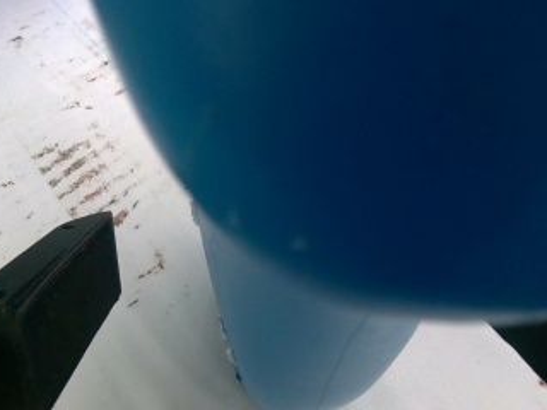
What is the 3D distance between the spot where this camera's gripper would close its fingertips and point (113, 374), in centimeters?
9.7

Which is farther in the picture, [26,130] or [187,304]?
[26,130]

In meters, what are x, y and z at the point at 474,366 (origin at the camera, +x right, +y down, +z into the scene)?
(0.081, 0.065, 0.153)

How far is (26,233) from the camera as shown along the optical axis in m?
0.18

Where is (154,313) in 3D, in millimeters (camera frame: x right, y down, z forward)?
(-52, 47, 159)

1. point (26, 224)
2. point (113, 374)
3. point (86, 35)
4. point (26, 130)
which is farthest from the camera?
point (86, 35)

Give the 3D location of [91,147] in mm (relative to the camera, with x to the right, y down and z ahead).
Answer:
(-104, -33, 206)

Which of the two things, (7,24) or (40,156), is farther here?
(7,24)

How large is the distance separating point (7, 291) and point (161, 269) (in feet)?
0.37

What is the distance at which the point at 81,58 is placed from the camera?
246 mm

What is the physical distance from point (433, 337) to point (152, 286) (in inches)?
4.85

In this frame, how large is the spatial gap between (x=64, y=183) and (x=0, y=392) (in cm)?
15.5

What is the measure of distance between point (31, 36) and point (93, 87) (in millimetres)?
80

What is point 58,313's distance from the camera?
67 mm

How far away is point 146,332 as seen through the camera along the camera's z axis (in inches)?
6.10

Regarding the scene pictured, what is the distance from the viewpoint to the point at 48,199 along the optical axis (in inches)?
7.38

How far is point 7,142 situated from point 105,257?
17.3 centimetres

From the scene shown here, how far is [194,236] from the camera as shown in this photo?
0.18 metres

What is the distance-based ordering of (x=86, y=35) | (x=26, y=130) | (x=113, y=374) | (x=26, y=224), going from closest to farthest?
(x=113, y=374) → (x=26, y=224) → (x=26, y=130) → (x=86, y=35)

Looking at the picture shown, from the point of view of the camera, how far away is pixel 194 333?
155mm

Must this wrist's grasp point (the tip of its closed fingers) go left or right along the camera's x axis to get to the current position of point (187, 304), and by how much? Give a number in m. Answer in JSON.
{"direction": "left", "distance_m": 0.041}

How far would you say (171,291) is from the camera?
165mm

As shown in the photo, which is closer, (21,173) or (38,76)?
(21,173)

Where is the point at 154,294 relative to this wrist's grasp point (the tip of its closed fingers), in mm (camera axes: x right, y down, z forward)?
(-56, 34, 51)

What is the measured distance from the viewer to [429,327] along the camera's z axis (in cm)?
16.1

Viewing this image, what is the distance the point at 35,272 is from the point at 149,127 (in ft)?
0.54

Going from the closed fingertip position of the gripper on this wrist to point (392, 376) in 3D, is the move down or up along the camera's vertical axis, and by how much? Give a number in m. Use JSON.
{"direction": "down", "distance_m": 0.062}
